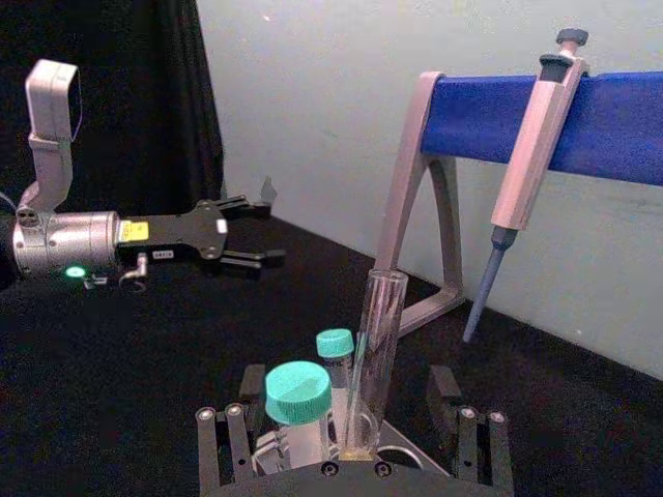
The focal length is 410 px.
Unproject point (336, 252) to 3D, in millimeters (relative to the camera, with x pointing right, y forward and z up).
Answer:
(12, 683, -5)

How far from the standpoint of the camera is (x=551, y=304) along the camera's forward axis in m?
0.449

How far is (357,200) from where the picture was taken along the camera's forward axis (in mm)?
660

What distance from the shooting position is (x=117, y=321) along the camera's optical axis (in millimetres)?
498

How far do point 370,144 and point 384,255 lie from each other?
0.832 ft

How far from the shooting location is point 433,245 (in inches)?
22.21

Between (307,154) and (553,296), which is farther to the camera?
(307,154)

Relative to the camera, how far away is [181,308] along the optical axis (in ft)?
1.713

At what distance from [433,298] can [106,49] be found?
83.3 cm

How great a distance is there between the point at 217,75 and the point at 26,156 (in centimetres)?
42.3

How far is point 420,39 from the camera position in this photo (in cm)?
49.1

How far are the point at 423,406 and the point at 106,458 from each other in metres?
0.260

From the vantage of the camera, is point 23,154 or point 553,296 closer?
point 553,296

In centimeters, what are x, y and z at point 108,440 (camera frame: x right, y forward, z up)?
(-17.8, 32.6, -15.5)

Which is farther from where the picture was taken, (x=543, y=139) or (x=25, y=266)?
(x=25, y=266)

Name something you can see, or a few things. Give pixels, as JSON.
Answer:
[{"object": "tube", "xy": [378, 341]}]

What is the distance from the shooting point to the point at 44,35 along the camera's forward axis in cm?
77.6

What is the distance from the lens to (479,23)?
430mm
